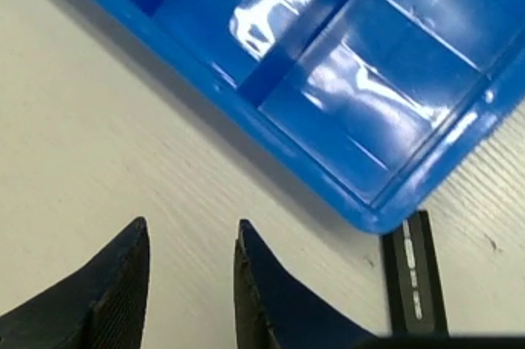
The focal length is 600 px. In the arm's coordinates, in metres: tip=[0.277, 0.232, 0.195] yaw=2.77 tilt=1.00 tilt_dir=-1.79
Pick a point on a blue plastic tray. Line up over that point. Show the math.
Blue plastic tray: pixel (338, 83)
Spot straight below the gripper: (279, 228)
Error right in the image: about 0.032 m
Error up in the image: about 0.077 m
Image right, in the arm's axes = (cos(yaw), sin(yaw)) = (cos(2.77), sin(2.77)) = (-0.932, 0.363)
Image up, in the arm's axes = (-sin(yaw), cos(yaw)) = (-0.363, -0.932)
Move = error right * image right + error up * image up = 0.032 * (-0.932, 0.363) + 0.077 * (-0.363, -0.932) = (-0.058, -0.060) m
New position = tip + move = (0.277, 0.232) + (-0.058, -0.060) = (0.219, 0.172) m
Length of the move = sqrt((-0.058)^2 + (-0.060)^2) = 0.083 m
Lined up already (within 0.02 m)? 0.083 >= 0.02, so no
